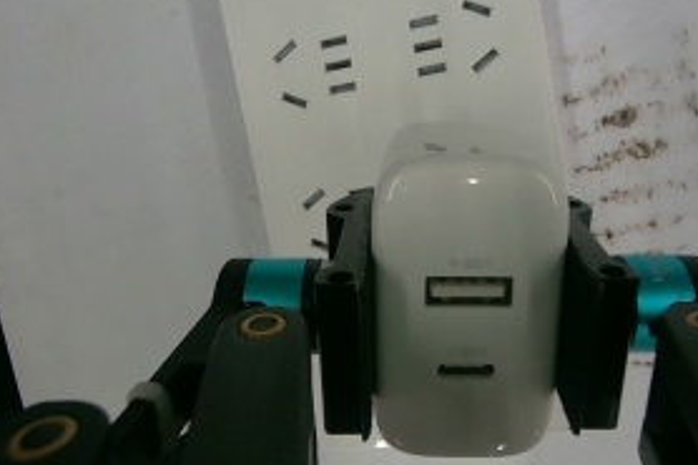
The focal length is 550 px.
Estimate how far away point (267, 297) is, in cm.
8.5
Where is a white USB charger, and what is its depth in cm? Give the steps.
Pixel: (468, 307)
Endpoints: (470, 154), (470, 456)
Size in pixels = 456 - 154 = 302 px
Actual size ≈ 5.2 cm
Distance = focal length * actual size / size in pixels = 550 * 5.2 / 302 = 9.5 cm
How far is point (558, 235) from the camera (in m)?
0.086
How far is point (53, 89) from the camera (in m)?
0.199
